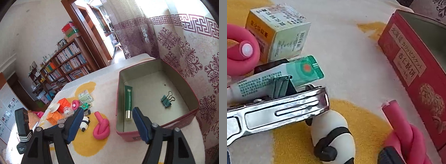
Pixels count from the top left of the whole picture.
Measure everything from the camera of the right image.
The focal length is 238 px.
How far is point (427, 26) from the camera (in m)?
0.360
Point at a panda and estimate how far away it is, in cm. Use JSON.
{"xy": [334, 142], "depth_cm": 16.8}
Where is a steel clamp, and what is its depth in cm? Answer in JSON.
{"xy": [257, 119], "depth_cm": 14.6}
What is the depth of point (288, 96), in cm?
16.2
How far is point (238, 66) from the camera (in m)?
0.198
